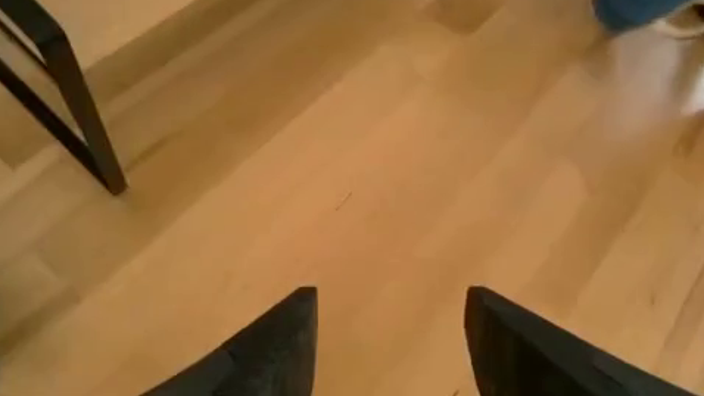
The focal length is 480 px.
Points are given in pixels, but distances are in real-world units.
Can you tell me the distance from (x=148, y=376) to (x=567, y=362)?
0.299m

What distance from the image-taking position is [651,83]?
53.7 centimetres

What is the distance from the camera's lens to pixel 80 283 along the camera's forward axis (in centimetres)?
30.3

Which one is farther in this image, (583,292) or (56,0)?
(583,292)

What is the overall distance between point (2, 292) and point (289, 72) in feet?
0.834

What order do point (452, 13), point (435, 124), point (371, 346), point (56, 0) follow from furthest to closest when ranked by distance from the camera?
point (452, 13), point (435, 124), point (371, 346), point (56, 0)

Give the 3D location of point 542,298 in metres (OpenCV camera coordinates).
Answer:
(0.166, 0.088, 0.414)

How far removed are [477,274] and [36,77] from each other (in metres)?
0.364

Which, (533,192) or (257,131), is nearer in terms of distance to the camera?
(257,131)

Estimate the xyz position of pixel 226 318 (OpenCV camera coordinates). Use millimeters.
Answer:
(-88, 84, 326)

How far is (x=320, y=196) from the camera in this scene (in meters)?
0.374

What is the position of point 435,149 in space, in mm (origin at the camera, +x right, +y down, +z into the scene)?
(72, -42, 420)

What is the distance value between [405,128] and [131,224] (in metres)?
0.231

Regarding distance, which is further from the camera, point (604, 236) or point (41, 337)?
point (604, 236)

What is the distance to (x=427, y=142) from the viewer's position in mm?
419

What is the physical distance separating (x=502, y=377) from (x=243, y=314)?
27.2 centimetres

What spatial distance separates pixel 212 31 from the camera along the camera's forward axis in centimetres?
38.2

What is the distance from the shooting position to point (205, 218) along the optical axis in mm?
341

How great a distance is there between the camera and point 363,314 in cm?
35.8

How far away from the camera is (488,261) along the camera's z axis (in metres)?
0.406

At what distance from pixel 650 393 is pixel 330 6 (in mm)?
417

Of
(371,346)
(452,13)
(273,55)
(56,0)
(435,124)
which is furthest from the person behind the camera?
(452,13)

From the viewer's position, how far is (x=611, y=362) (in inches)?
2.71
